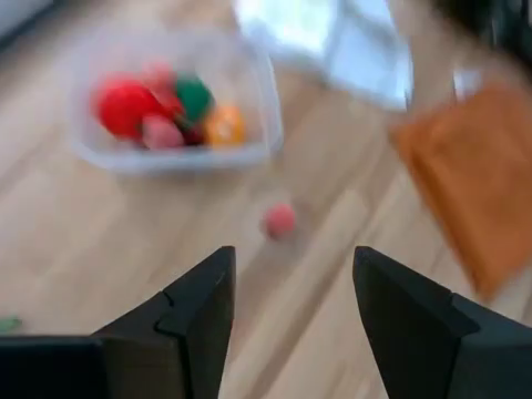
In the end effector's frame, where vertically is the tupperware located at <172, 111> compared with the gripper's line of pointing in inches? Digits only. Count down as positive. Answer: -0.8
Could you tell me how far to the left or right the tupperware located at <172, 111> is from the fingers in inches? Digits only. Count right as positive. Answer: -4.0
